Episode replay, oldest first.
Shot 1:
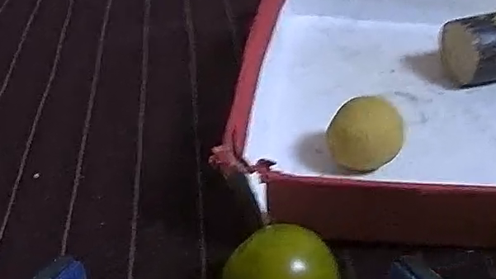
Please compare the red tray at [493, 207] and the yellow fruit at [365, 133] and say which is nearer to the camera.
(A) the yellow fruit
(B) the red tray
B
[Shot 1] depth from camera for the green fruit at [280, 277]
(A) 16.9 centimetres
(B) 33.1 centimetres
A
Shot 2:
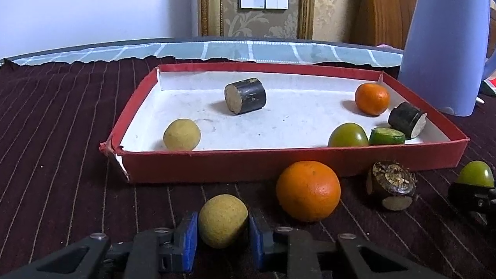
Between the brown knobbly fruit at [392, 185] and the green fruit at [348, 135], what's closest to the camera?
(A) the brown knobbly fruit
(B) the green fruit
A
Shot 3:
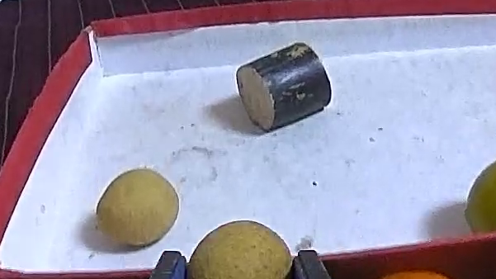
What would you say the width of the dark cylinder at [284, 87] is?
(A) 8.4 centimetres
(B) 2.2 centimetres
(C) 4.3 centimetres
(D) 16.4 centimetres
C
